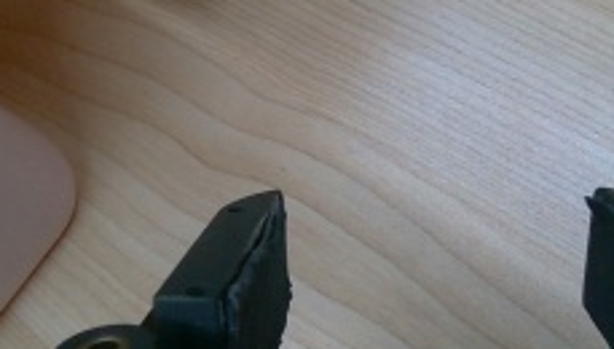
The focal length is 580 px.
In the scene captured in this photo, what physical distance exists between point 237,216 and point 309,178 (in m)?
0.081

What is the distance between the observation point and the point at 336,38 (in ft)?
0.614

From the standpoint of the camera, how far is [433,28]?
180mm

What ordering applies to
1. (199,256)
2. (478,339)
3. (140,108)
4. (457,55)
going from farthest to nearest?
(140,108) > (457,55) > (478,339) > (199,256)

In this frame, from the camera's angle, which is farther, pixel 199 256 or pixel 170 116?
pixel 170 116

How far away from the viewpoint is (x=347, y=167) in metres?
0.172

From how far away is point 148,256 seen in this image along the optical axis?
17.9cm

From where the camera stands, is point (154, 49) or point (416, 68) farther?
point (154, 49)

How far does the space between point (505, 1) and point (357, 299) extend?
0.102 m

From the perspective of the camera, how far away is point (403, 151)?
169 mm

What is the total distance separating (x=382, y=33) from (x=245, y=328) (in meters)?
0.131

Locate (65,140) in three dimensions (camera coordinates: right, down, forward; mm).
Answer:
(-76, -11, 200)

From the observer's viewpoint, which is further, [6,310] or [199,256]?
[6,310]

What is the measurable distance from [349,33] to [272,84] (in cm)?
3.0

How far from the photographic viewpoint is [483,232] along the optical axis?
0.508 feet

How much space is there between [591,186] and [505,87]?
0.126ft

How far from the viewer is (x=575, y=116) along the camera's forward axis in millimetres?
159

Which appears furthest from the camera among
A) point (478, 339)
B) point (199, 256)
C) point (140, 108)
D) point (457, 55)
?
point (140, 108)

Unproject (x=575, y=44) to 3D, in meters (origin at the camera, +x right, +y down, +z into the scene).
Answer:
(0.080, -0.039, 0.166)

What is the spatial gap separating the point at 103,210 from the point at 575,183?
0.140 metres

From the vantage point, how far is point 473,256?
0.153m

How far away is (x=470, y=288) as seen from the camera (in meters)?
0.151

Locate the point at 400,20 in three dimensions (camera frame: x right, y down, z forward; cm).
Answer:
(3.0, -4.9, 18.4)
